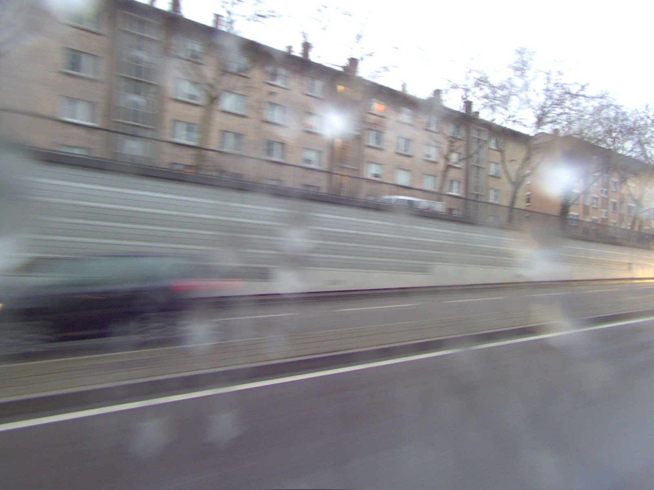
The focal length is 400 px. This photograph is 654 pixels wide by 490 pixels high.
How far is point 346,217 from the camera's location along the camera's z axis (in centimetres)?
1651

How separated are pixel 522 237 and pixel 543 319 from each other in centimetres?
1686

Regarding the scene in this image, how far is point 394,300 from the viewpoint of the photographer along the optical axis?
17713 mm

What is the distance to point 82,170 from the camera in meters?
11.4

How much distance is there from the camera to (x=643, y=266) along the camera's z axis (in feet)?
103

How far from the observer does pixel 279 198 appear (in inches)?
584

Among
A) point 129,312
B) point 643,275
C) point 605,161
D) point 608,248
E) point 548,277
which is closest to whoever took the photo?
point 129,312

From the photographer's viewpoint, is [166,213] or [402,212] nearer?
[166,213]

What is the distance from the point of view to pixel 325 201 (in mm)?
15943

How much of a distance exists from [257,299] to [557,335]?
5.44 m

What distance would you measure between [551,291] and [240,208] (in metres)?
20.0

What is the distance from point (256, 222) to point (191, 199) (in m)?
2.40

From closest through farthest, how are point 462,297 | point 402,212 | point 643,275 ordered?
1. point 402,212
2. point 462,297
3. point 643,275

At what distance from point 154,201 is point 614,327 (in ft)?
40.3

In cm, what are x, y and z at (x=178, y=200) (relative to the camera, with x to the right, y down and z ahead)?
(-485, -139, 1287)

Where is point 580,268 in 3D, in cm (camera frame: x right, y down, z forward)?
(1606, 147, 2627)

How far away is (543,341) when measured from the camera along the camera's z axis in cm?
720

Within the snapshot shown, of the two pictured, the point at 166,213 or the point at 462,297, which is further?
the point at 462,297

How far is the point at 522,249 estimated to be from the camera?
23.0m

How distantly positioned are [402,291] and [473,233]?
5.74 m

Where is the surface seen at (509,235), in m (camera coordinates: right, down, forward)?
(9.99, -0.48, 22.51)

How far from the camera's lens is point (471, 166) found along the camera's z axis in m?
41.7

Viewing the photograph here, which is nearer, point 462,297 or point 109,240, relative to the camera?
point 109,240
